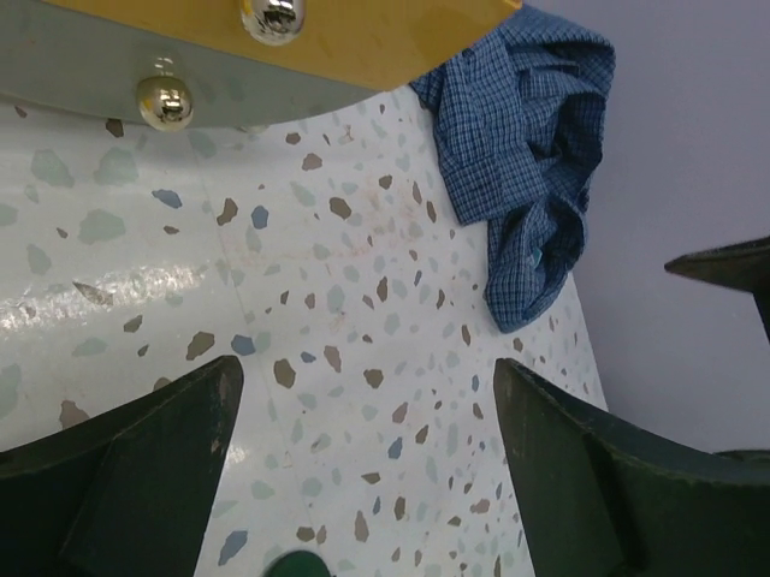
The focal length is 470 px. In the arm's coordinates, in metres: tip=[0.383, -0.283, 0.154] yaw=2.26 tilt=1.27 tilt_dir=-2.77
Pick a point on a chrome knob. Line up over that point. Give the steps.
Chrome knob: at (273, 23)
Where the gripper would land: (179, 394)
Error right in the image ~ -0.042 m (measured parallel to the ground, though from here the point appears right of the landing spot)
Error up in the image ~ 0.106 m
Image right, in the arm's axes = (cos(yaw), sin(yaw)) = (cos(2.26), sin(2.26)) = (-0.636, 0.772)
Image up, in the arm's axes = (-sin(yaw), cos(yaw)) = (-0.772, -0.636)
Move = error right * image right + error up * image up = -0.042 * (-0.636, 0.772) + 0.106 * (-0.772, -0.636) = (-0.055, -0.100) m
New position = tip + move = (0.383, -0.283) + (-0.055, -0.100) = (0.328, -0.383) m
Length of the move = sqrt((-0.055)**2 + (-0.100)**2) = 0.114 m
Lined up before the move (within 0.02 m)? 0.114 >= 0.02, so no
